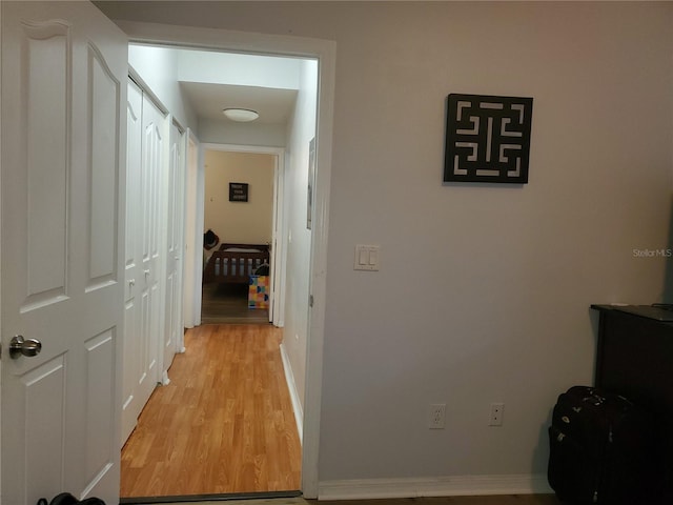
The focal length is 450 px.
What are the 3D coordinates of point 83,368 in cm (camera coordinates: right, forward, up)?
(-87, 154, -40)

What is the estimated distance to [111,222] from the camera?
5.55 feet

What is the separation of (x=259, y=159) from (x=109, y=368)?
663cm

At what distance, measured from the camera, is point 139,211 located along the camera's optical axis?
248 centimetres

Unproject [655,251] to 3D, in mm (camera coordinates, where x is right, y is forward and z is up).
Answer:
(1488, 2078, 2)

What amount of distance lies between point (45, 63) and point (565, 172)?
2008mm

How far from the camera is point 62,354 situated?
4.60 feet

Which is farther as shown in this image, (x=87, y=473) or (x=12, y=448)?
(x=87, y=473)

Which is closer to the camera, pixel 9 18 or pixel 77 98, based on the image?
pixel 9 18

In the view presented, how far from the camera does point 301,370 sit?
2.75m

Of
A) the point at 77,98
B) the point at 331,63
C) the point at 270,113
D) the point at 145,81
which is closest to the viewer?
the point at 77,98

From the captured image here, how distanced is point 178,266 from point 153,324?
1007mm

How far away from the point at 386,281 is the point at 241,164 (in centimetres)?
649

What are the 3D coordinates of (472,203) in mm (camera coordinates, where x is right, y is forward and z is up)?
(605, 1980, 217)

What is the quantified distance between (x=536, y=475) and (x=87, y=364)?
201 cm

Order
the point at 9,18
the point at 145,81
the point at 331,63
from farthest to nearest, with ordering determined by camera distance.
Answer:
the point at 145,81, the point at 331,63, the point at 9,18

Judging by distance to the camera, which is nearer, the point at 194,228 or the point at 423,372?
the point at 423,372

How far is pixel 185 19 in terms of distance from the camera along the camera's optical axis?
1792mm

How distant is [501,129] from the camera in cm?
193

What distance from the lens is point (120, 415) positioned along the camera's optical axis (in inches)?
73.6

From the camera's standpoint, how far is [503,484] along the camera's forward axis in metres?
2.09

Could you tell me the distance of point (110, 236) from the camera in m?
1.69

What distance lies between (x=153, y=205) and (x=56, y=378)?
1.64 m
